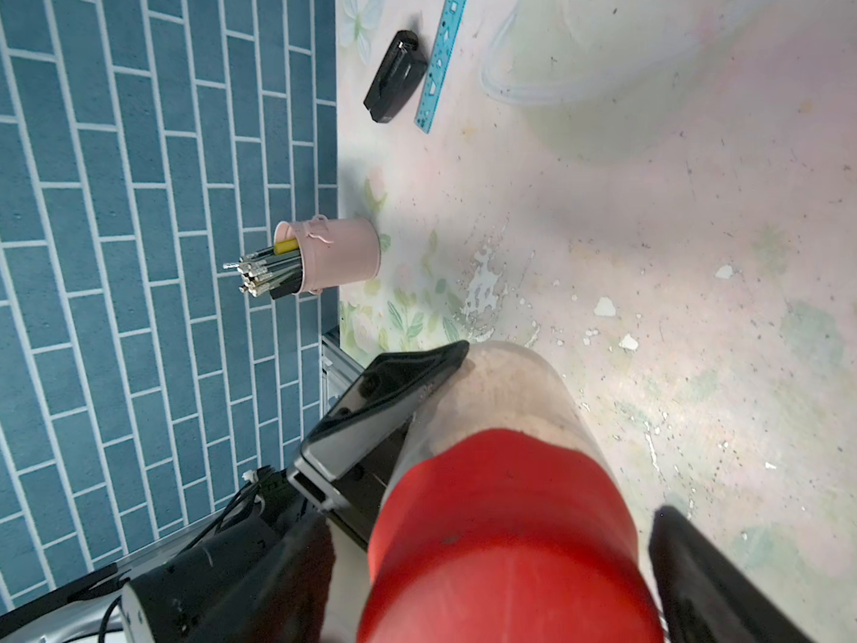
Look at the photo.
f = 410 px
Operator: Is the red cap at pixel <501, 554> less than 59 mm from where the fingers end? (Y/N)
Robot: Y
